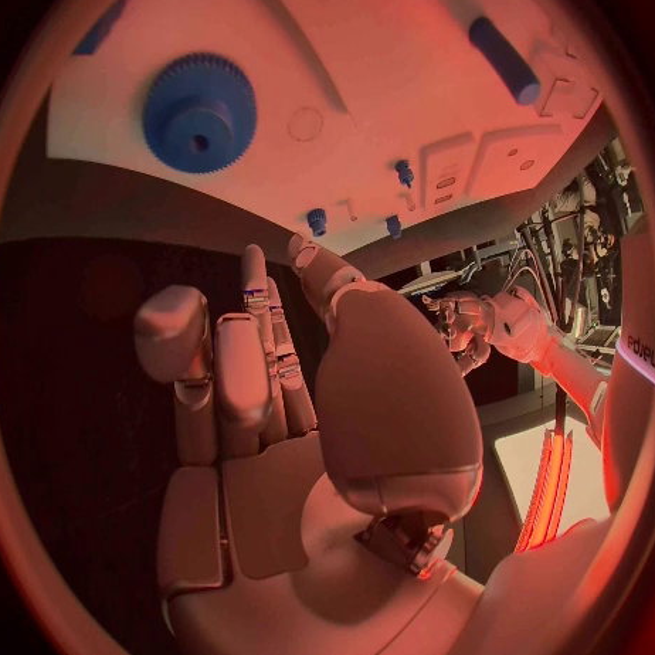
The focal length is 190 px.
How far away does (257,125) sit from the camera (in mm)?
86

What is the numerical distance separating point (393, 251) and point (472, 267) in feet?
3.78

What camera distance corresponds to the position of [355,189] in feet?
0.58

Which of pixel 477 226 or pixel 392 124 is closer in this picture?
pixel 392 124

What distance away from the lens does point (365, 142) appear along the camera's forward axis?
120mm

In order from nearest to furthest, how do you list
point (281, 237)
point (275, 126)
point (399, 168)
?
point (275, 126) < point (399, 168) < point (281, 237)

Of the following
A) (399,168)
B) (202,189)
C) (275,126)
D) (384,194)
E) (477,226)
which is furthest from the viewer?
(477,226)

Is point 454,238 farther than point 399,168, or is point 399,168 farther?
point 454,238

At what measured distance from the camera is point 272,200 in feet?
0.53

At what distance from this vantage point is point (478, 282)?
3.964 ft

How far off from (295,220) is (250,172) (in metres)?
0.09

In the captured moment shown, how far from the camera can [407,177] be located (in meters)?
0.15

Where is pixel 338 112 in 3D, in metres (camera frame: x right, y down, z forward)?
(0.008, -0.110, 0.092)

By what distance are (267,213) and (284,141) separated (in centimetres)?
7.9

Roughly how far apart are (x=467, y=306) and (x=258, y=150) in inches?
12.19

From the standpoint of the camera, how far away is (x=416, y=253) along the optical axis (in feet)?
1.61

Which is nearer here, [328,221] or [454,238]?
[328,221]

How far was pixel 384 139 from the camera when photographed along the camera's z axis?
4.68 inches

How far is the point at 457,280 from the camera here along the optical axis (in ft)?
4.56

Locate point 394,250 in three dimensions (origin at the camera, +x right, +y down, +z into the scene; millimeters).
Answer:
(161, -147, 424)

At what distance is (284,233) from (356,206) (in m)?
0.10

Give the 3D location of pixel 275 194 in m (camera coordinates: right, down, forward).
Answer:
(-0.047, -0.098, 0.155)

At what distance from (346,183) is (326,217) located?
0.182 feet
